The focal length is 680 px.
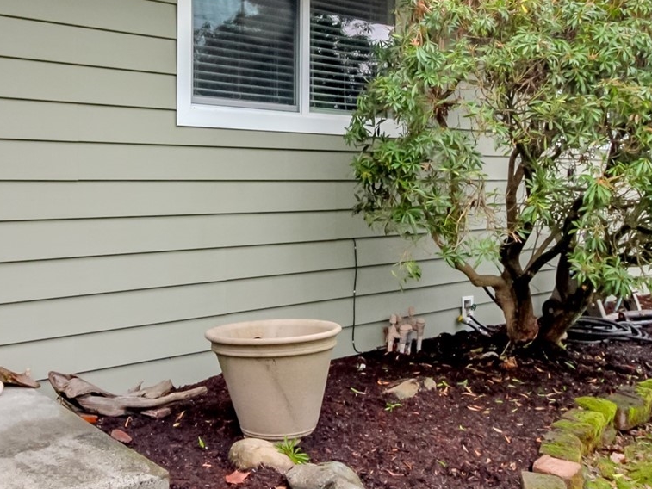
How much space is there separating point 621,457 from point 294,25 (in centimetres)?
273

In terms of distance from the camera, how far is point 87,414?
115 inches

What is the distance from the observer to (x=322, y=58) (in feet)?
13.4

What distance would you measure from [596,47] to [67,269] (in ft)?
8.77

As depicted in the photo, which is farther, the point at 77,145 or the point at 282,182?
the point at 282,182

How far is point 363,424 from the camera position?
10.6ft

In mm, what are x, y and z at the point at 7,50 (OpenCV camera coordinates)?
(-1356, -823, 2714)

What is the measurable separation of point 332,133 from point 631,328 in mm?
2711

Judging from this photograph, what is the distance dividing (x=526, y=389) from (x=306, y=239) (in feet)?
4.63

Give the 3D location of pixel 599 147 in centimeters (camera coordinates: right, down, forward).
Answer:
(132, -49, 347)

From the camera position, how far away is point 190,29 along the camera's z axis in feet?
11.0

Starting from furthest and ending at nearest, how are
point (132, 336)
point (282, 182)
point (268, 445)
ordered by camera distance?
point (282, 182), point (132, 336), point (268, 445)

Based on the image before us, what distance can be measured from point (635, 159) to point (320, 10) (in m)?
1.92

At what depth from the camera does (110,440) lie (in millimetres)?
2426

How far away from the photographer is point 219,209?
3.58 m

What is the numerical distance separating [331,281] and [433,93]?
1293 millimetres

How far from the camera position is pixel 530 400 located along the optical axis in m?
3.70

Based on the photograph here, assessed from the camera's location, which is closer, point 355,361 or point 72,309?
point 72,309

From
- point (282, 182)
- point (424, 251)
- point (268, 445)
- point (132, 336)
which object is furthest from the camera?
point (424, 251)

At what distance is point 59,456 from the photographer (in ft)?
7.27

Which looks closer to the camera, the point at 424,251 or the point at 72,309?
the point at 72,309

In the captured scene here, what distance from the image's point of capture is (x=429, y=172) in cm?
361

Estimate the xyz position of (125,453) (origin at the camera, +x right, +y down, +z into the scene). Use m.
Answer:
(-0.68, 0.69, 2.32)
